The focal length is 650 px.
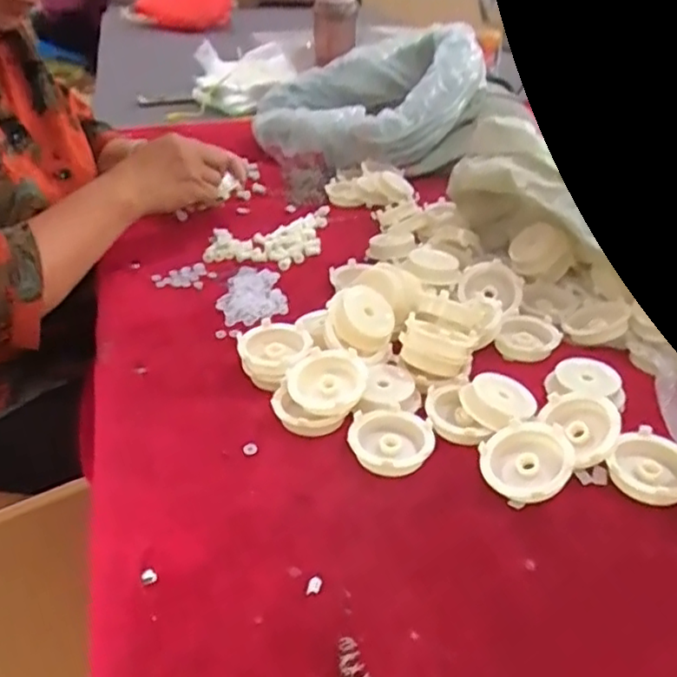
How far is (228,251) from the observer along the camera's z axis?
721 millimetres

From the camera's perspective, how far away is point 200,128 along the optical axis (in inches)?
46.10

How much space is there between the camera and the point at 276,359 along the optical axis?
20.35 inches

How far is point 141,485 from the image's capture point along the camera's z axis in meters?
0.428

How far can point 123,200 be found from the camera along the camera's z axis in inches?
24.63

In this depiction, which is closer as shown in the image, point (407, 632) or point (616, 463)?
point (407, 632)

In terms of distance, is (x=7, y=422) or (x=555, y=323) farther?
(x=7, y=422)

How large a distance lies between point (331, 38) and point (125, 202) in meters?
0.759

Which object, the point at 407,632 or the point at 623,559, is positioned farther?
the point at 623,559

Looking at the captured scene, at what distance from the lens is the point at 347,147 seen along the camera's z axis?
36.08 inches

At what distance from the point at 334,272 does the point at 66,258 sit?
25.6 cm

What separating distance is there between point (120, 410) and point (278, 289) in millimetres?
219

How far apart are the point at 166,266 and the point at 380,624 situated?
0.464 metres

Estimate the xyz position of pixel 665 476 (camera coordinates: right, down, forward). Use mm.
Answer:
(217, 91, 432)

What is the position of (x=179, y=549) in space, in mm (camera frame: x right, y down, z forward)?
(-95, 126, 387)

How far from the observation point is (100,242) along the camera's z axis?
24.64 inches

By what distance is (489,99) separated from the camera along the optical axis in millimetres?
1020

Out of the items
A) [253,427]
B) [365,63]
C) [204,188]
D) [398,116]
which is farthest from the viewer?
[365,63]

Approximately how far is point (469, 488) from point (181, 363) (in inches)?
10.25

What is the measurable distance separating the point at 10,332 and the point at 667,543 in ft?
1.825

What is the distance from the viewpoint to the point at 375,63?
1050mm

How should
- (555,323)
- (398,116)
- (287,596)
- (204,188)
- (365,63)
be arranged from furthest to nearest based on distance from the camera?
(365,63)
(398,116)
(204,188)
(555,323)
(287,596)

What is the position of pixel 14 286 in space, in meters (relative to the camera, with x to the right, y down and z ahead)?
(-0.284, -0.045, 0.569)
